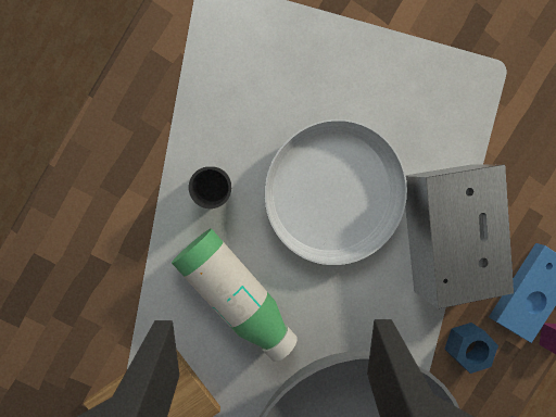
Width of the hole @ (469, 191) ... 0.7 cm
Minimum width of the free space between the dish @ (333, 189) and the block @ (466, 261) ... 0.6 cm
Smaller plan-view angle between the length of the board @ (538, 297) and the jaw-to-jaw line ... 58 deg
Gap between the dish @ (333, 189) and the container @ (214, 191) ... 2.8 cm
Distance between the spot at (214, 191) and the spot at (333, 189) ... 10.7 cm
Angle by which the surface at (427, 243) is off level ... 88 deg
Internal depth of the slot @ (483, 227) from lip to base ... 0.5 cm
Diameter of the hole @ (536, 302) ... 2.4 cm
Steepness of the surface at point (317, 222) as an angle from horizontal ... 0 deg
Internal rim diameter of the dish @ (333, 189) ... 12.4 cm
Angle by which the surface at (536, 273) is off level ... 1 deg
